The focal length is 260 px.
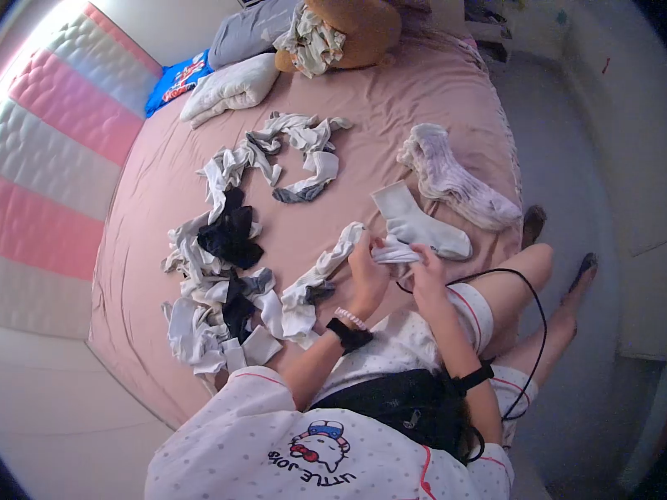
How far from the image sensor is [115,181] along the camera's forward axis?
3.253ft

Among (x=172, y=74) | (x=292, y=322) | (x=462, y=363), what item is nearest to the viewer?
(x=462, y=363)

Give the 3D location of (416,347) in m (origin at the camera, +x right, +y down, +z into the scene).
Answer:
(0.133, 0.157, 0.375)

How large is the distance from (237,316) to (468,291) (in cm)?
49.9

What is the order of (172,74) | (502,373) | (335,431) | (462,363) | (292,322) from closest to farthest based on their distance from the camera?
(335,431) → (462,363) → (502,373) → (292,322) → (172,74)

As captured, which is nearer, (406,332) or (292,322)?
(406,332)

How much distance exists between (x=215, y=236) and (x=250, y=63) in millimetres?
668

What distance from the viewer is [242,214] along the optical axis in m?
0.653

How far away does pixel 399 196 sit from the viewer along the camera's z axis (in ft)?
1.716

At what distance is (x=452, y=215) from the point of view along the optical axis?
49.1 cm

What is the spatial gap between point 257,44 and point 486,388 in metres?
1.228

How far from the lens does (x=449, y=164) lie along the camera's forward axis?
470 mm

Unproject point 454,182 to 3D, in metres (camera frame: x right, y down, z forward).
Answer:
(0.241, -0.133, 0.456)

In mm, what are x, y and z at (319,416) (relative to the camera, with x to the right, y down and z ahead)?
(-14, 170, 221)

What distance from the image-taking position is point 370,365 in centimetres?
38.1

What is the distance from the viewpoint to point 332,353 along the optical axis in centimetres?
39.2

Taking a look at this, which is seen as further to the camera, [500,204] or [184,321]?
[184,321]

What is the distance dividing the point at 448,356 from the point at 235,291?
18.64 inches

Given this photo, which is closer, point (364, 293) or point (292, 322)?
point (364, 293)

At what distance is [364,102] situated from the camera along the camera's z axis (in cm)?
61.7

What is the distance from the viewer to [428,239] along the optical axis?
491mm

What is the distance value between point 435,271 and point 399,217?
169 mm

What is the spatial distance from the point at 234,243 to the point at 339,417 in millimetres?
521
